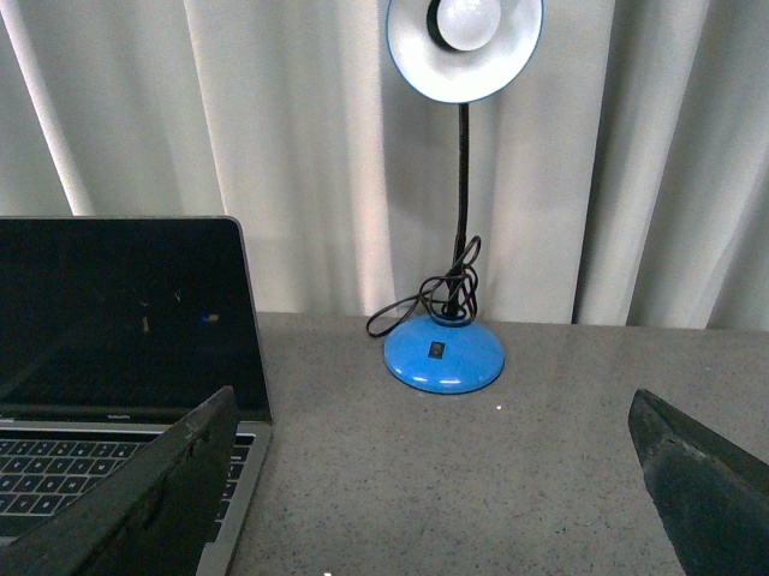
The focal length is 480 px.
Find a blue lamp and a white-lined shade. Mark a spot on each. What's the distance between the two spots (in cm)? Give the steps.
Blue lamp: pixel (445, 353), depth ≈ 52.2 cm
White-lined shade: pixel (462, 77), depth ≈ 38.2 cm
Offset in the image plane ≈ 23.9 cm
Depth offset = 52.2 − 38.2 = 14.0 cm
Distance = √(offset in the image plane² + depth offset²) = √(23.9² + 14.0²) = 27.7 cm
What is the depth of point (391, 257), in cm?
58.8
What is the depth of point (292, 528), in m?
0.372
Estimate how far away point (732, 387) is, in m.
0.517
